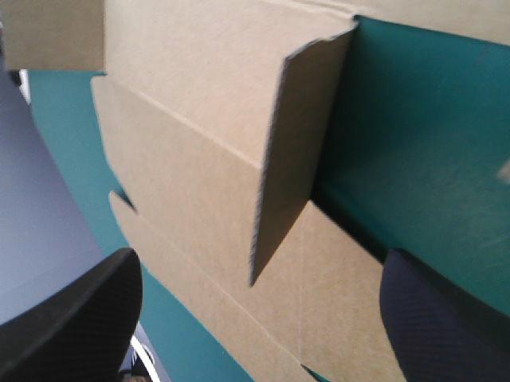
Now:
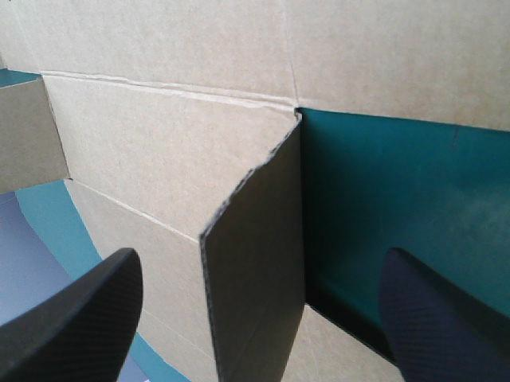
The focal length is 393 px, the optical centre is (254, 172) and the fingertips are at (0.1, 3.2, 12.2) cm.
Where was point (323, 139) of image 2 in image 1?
[371, 47]
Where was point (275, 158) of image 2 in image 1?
[334, 42]
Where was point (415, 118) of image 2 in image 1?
[456, 33]
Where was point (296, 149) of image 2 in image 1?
[345, 52]
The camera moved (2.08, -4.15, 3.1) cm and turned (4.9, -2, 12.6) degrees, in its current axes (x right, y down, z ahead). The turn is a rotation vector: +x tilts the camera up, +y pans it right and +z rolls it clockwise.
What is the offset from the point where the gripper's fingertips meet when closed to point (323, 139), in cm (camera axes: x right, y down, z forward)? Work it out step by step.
Match in image 1: (371, 47)
Lens distortion: small
Corrected for the turn = (371, 47) rotated by (-4.9, 2, -12.6) degrees = (357, 58)
Parallax in y = 58 - 139 = -81 px
Pixels from centre = 58 - 172 = -114 px
Depth = (focal length · move down - pixels from centre · move ahead) / parallax = (393 · (-4.15) - (-114) · 3.1) / (-81) = (-1630.95 - (-353.4)) / (-81) = -1277.55 / (-81) = 15.8 cm
Right of the camera = (x - centre x) · depth / focal length = (323 - 254) · 15.8 / 393 = 2.8 cm
Down from the camera = (y - centre y) · depth / focal length = (139 - 172) · 15.8 / 393 = -1.3 cm
From the fingertips = (right, down, depth) - fingertips = (2.8, -1.3, 15.8) - (0.1, 3.2, 12.2) = (2.7, -4.5, 3.6) cm
Between the fingers? no
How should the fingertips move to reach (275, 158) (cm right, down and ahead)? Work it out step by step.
Match in image 1: (334, 42)
Lens distortion: small
Corrected for the turn = (334, 42) rotated by (-4.9, 2, -12.6) degrees = (320, 62)
Parallax in y = 62 - 158 = -96 px
Pixels from centre = 62 - 172 = -110 px
Depth = (focal length · move down - pixels from centre · move ahead) / parallax = (393 · (-4.15) - (-110) · 3.1) / (-96) = (-1630.95 - (-341)) / (-96) = -1289.95 / (-96) = 13.4 cm
Right of the camera = (x - centre x) · depth / focal length = (275 - 254) · 13.4 / 393 = 0.7 cm
Down from the camera = (y - centre y) · depth / focal length = (158 - 172) · 13.4 / 393 = -0.5 cm
From the fingertips = (right, down, depth) - fingertips = (0.7, -0.5, 13.4) - (0.1, 3.2, 12.2) = (0.6, -3.7, 1.2) cm
Between the fingers? no
